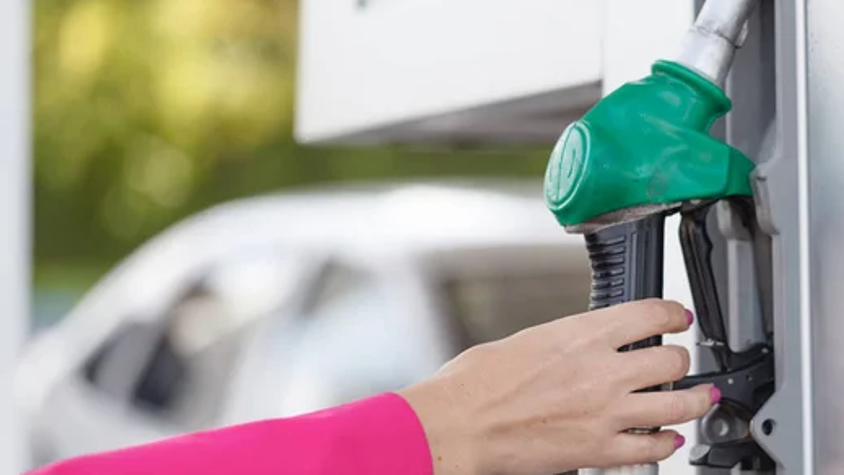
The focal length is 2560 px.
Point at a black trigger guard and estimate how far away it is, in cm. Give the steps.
Pixel: (734, 366)
Edges: (704, 204), (740, 461)
Apparent span = √((740 - 704)² + (461 - 204)²) = 260 px
Actual span ≈ 13.2 cm
Depth = focal length · actual span / apparent span = 2560 · 13.2 / 260 = 130.0 cm
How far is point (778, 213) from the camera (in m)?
1.28
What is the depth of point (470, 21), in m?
1.57
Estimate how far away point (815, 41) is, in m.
1.29
